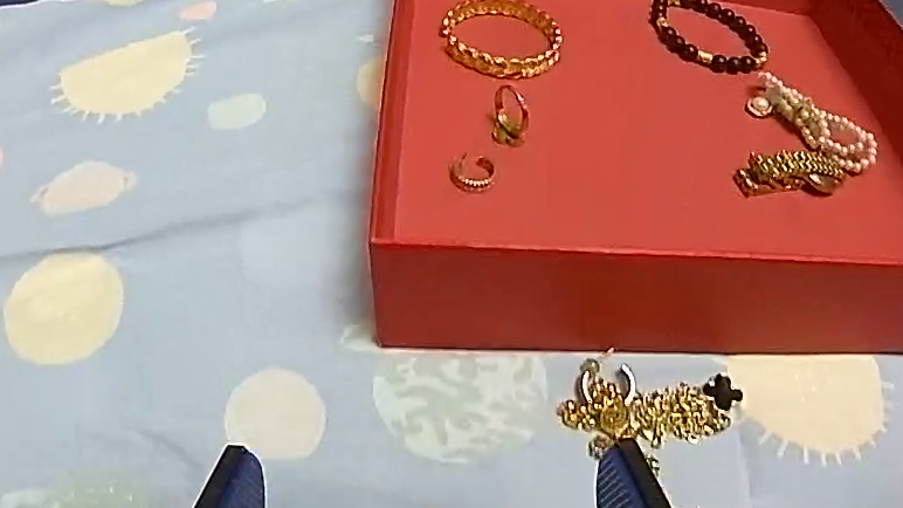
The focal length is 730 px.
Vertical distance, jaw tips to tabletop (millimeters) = 63
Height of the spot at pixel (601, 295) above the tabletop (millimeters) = 30
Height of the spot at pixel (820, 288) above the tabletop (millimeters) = 38
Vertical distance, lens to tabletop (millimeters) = 186
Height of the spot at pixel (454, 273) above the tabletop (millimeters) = 37
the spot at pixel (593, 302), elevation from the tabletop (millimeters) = 26
